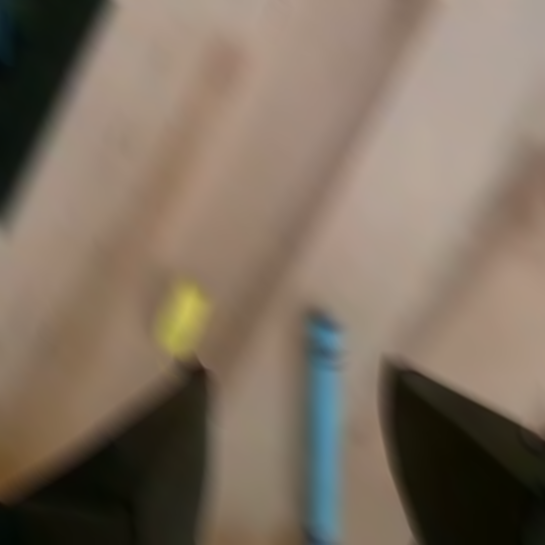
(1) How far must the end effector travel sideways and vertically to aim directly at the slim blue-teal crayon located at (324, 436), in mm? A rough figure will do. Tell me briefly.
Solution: Shift it 11 mm to the right and 46 mm down.
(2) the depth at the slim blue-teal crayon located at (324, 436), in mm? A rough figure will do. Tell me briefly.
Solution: It's roughly 170 mm from the lens.
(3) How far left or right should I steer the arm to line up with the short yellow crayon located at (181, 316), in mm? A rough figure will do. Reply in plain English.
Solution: Roughly 34 mm to the left for the short yellow crayon located at (181, 316).
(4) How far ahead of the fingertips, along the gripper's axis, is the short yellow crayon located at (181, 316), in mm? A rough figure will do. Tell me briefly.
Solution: 65 mm from the fingertips.
